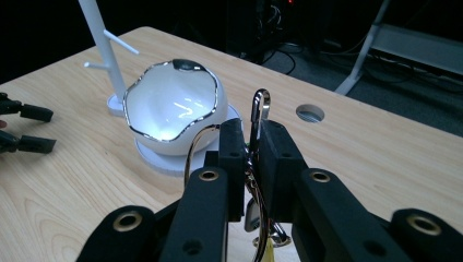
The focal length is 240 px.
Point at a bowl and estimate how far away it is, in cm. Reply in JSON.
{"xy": [176, 102], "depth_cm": 36.5}
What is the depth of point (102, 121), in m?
0.405
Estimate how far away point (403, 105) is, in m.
1.473
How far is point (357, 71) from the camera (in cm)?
153.2
